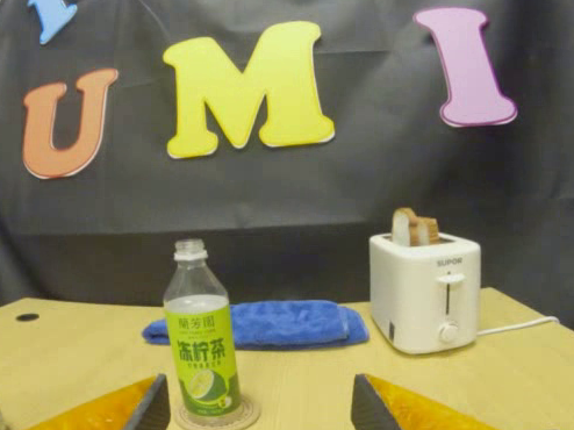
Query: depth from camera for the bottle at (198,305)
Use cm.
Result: 29.6
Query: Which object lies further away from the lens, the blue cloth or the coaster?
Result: blue cloth
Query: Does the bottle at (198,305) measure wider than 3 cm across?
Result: Yes
